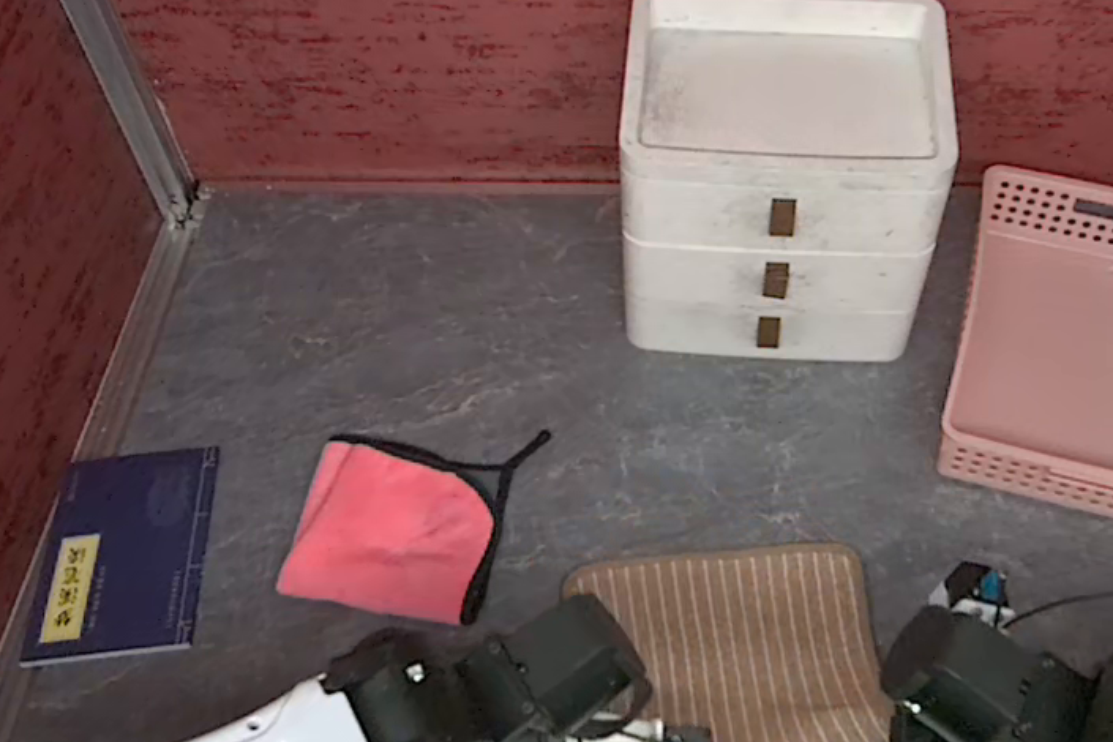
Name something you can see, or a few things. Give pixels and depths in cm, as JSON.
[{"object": "pink grey dishcloth", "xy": [385, 529], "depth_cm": 95.7}, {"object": "white three-drawer storage box", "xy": [788, 153], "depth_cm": 91.5}, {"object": "blue book", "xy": [123, 570], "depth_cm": 94.3}]
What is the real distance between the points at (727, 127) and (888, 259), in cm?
18.0
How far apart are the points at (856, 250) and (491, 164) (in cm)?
45.8
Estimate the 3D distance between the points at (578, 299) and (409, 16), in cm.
31.8
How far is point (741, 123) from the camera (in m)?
0.94
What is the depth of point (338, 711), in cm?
53.6
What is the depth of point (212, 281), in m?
1.16
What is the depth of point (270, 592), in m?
0.94
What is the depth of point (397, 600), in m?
0.92
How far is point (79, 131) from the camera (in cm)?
109.2
